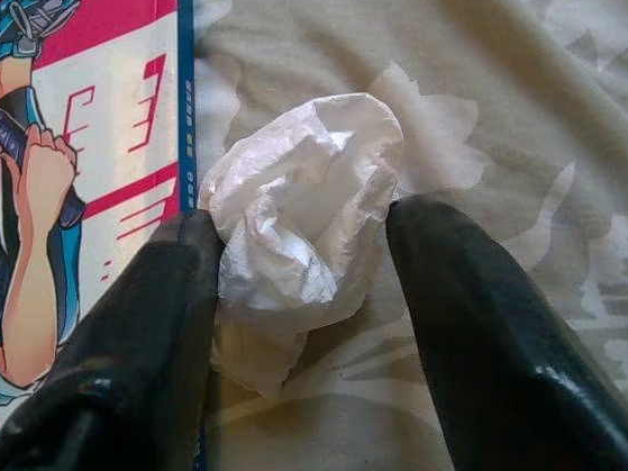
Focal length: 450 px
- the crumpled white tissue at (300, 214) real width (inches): 1.7
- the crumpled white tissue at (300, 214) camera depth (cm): 10.2
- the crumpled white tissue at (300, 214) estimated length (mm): 74
